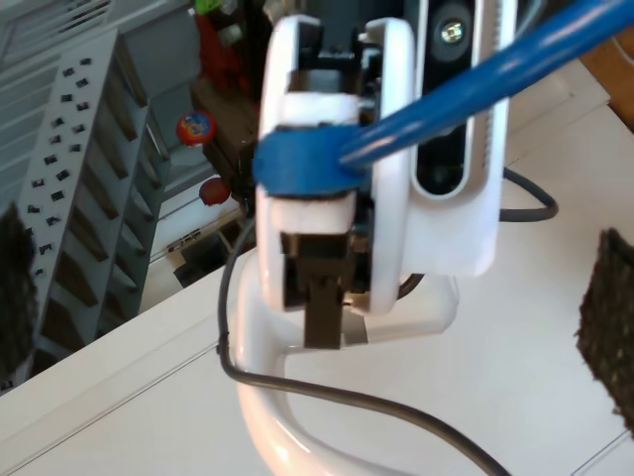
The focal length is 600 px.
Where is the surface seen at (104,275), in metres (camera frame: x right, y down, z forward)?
(-1.402, 0.251, 3.872)

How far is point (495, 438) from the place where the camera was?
5.150 ft

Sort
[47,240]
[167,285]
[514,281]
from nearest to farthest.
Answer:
[514,281]
[47,240]
[167,285]

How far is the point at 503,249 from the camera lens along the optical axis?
1.777 m

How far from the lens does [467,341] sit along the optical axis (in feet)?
5.412

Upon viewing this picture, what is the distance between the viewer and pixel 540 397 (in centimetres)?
162.0

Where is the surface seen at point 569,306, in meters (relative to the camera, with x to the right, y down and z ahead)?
(0.695, 0.202, 1.727)

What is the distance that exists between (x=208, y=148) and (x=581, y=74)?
284.2 cm

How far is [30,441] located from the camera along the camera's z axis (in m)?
1.272

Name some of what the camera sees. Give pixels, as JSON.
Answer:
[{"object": "cable", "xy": [466, 94]}]

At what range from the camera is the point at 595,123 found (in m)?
1.987

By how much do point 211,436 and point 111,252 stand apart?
292.7cm

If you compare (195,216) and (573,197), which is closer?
(573,197)

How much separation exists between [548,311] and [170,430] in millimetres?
1064

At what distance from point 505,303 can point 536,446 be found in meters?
0.379

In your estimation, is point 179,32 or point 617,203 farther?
point 179,32

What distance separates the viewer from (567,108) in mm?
1997

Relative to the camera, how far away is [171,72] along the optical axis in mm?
4126
